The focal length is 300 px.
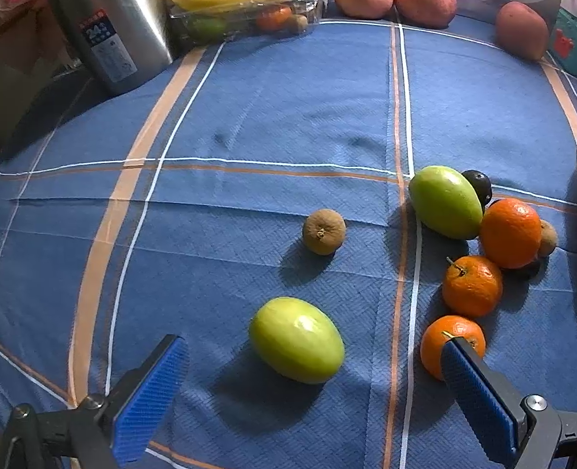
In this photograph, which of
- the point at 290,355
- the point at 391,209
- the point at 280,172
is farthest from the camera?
the point at 280,172

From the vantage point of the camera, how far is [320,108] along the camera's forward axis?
0.236 meters

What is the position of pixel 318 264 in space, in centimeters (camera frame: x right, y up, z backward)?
(1.8, -1.9, -18.4)

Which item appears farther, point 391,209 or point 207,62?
point 207,62

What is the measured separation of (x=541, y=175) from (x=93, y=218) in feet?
1.271

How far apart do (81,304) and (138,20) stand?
292mm

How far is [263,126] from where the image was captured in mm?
236

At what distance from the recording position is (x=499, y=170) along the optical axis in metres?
0.191

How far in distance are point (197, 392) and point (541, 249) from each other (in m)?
0.243

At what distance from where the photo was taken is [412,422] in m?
0.137

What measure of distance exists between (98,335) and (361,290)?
0.632 ft

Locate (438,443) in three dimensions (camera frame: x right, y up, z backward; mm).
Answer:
(85, -120, -128)

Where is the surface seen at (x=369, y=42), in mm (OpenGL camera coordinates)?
(83, 210, -272)

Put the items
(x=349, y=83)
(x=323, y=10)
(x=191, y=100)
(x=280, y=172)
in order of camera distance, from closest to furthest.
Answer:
(x=280, y=172) < (x=349, y=83) < (x=191, y=100) < (x=323, y=10)

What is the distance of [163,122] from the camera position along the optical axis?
10.33 inches

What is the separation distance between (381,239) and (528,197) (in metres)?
0.130

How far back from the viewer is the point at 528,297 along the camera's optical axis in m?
0.153

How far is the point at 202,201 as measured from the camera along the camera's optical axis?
8.49 inches

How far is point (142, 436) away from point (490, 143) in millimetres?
283

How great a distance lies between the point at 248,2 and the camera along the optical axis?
254mm

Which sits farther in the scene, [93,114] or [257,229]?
[93,114]

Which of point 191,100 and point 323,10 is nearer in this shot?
point 191,100

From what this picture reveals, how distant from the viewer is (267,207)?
205 mm
